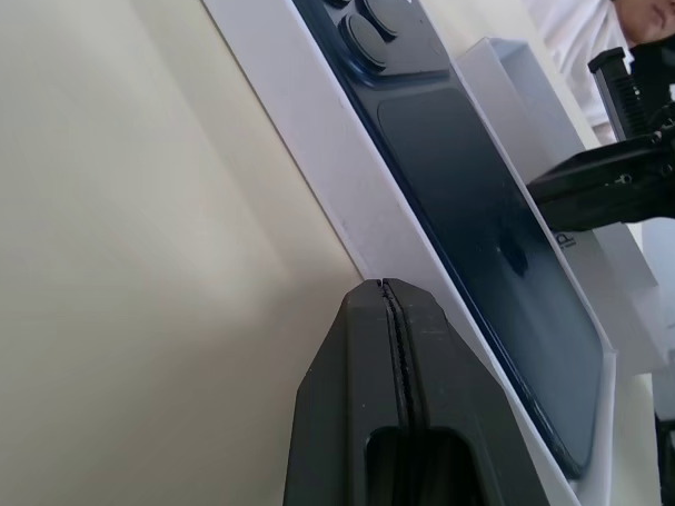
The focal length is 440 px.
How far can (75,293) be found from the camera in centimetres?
6.9

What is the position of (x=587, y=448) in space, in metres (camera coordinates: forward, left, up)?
(0.113, -0.066, -0.052)

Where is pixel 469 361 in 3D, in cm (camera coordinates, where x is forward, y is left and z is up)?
(6.8, -2.1, -1.7)

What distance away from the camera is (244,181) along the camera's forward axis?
10.4 centimetres

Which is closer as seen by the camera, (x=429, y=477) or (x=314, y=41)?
(x=429, y=477)

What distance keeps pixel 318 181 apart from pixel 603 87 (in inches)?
6.26

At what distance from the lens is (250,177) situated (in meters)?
0.106

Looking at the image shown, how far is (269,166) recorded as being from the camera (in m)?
0.111

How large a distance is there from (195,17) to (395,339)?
0.095m

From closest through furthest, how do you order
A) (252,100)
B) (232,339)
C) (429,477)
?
1. (429,477)
2. (232,339)
3. (252,100)

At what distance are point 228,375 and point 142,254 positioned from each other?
0.088 feet

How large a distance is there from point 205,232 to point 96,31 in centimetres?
4.9

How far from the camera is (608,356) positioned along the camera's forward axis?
0.160 meters

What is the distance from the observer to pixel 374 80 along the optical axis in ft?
0.355

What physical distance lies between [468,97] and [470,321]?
0.097 metres

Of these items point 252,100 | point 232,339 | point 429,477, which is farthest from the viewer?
point 252,100

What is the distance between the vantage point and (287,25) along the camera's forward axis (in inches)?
3.97

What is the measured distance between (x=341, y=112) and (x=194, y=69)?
0.038 metres

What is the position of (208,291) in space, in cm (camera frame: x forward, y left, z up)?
(8.3, 2.5, -0.7)

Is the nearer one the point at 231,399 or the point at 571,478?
the point at 231,399

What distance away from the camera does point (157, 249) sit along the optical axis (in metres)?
0.080

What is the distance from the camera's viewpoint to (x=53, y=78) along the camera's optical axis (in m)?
0.080
